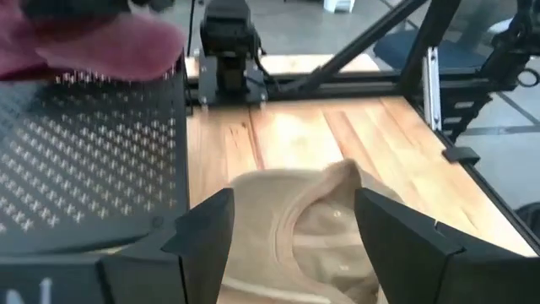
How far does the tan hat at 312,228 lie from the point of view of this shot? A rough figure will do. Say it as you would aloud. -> three hundred thirty-seven millimetres
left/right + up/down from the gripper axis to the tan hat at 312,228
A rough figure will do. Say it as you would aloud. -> right thirty-nine millimetres, down one hundred forty-six millimetres
